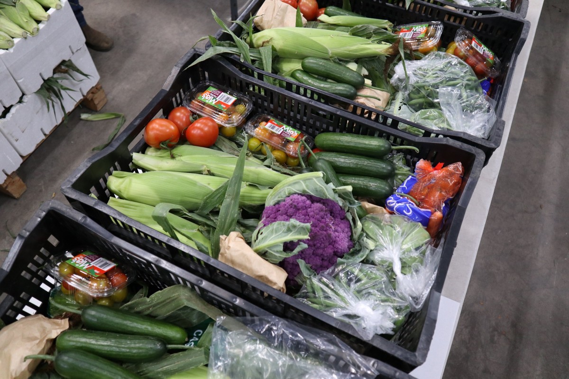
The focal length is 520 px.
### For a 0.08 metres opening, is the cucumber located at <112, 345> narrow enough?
yes

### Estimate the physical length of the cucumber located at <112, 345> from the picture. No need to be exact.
~0.14 metres

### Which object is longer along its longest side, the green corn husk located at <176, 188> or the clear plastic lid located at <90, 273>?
the green corn husk

